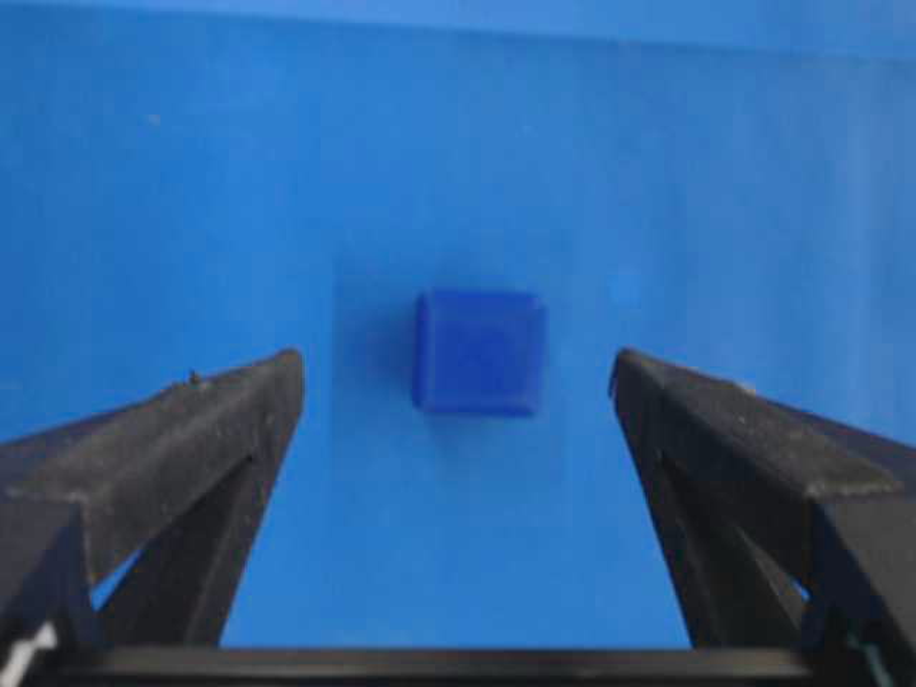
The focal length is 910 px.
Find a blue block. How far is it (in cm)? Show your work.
Pixel: (478, 352)
Opposite edges: (414, 350), (544, 355)
Span in pixels = √((544 - 414)² + (355 - 350)²) = 130 px
Real span ≈ 3.9 cm
Depth = focal length × real span / span in pixels = 910 × 3.9 / 130 = 27.3 cm
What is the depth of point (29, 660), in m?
0.085
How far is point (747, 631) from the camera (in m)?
0.121
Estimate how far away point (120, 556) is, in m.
0.100
